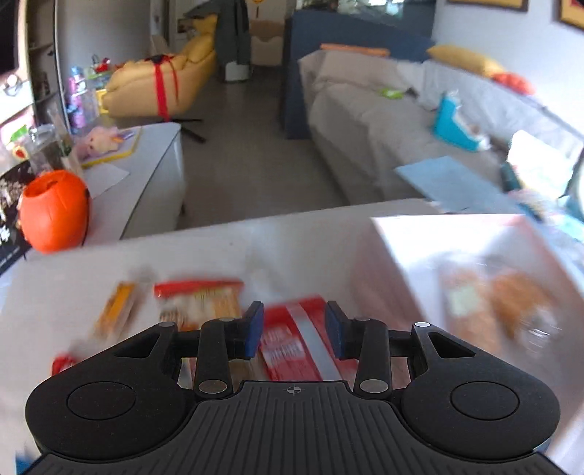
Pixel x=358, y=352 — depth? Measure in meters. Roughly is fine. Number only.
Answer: 0.09
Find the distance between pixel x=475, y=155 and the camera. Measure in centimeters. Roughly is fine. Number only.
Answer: 72
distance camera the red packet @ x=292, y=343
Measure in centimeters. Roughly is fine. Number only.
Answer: 17
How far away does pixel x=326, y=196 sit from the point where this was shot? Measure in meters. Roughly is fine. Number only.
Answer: 1.26
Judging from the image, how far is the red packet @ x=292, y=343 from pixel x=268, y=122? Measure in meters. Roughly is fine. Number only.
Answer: 2.07
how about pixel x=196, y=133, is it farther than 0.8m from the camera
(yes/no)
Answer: yes
